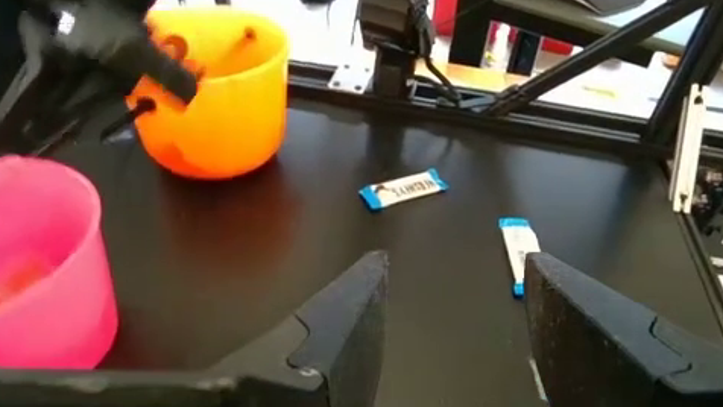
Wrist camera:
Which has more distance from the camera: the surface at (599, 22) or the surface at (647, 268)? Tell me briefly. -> the surface at (599, 22)
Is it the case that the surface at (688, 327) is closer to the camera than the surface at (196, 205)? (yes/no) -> yes
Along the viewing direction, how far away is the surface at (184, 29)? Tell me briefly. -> Approximately 21.9 inches.
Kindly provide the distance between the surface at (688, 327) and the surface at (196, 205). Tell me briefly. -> About 19.0 inches apart.
